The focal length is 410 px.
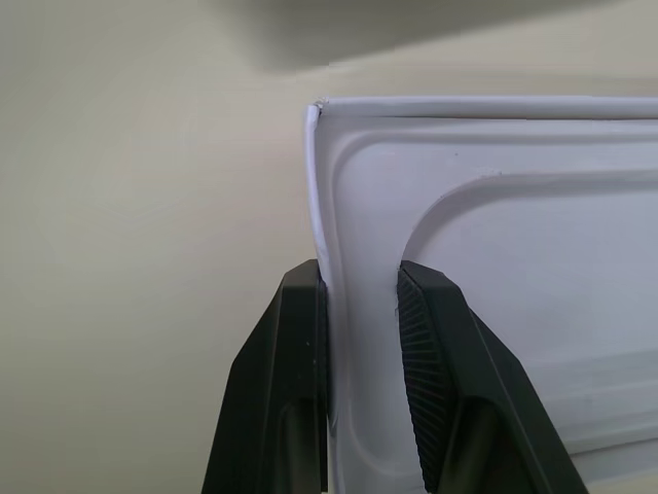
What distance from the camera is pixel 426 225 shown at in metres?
0.104

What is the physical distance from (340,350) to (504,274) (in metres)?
0.052

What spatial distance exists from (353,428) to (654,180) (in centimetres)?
11.3

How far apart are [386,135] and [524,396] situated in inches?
2.69

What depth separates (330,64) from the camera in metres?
0.134

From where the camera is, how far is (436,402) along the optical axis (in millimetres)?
65

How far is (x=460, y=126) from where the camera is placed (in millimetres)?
108

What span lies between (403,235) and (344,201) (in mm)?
17

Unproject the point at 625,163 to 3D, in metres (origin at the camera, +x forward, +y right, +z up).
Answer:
(0.117, 0.088, 0.024)

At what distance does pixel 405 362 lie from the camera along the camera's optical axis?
79 millimetres

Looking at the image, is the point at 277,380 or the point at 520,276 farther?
the point at 520,276

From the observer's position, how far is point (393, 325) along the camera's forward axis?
0.312 ft

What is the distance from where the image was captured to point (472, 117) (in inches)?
4.26

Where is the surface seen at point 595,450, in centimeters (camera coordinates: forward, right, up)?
(10.5, 7.2, -5.3)

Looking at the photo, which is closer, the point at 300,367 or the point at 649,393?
the point at 300,367

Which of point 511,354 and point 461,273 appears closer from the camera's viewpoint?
point 511,354

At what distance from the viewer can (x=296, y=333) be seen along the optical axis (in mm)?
67

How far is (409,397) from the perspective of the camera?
0.078m

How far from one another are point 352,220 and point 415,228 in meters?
0.017

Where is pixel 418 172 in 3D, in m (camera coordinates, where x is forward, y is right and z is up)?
(0.104, 0.025, 0.019)
